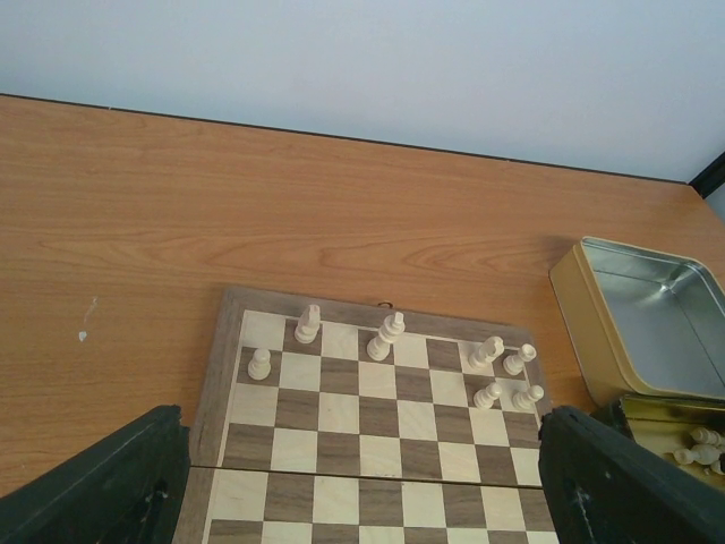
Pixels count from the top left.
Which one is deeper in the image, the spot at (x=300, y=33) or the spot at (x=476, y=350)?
The spot at (x=300, y=33).
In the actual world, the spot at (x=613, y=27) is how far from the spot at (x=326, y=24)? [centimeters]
It comes to 35.8 centimeters.
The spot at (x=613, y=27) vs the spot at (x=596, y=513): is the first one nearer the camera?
no
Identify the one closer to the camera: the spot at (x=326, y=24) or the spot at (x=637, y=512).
It looks like the spot at (x=637, y=512) is nearer.
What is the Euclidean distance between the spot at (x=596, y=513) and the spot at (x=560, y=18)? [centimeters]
Roughly 60.1 centimeters.
